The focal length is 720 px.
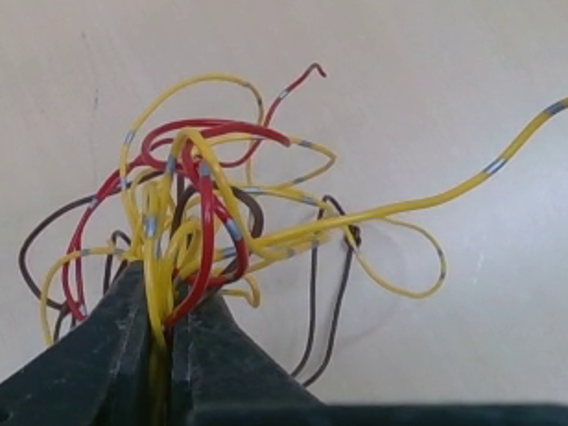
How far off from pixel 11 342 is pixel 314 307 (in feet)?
0.401

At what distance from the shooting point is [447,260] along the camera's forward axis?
294 millimetres

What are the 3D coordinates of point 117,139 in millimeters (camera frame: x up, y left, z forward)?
(31, 71, 302)

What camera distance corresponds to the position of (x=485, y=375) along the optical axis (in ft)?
0.932

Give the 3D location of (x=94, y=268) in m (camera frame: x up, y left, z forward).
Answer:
(-0.023, 0.078, 0.290)

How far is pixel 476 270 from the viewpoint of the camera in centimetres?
29.3

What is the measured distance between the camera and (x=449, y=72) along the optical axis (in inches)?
12.28

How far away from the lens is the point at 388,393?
0.281 meters

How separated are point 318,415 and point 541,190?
28.5 centimetres

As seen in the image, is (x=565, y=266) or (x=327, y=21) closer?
(x=565, y=266)

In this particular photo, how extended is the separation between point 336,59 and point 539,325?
134 millimetres

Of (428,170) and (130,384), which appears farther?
(428,170)

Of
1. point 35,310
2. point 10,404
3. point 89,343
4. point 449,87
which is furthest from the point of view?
point 449,87

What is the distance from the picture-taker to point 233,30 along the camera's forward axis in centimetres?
31.4

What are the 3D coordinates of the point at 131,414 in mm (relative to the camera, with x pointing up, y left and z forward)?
(-21, 16, 74)

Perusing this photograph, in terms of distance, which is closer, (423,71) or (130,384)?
(130,384)

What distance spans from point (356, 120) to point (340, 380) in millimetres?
106

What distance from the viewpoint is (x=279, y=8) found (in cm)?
31.7

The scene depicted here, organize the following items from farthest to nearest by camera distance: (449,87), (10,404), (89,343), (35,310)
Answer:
(449,87), (35,310), (89,343), (10,404)

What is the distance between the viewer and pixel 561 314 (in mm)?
290

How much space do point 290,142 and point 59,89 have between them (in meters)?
0.103

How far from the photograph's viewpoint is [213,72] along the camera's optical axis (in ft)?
1.016

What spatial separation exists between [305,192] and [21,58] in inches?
5.50
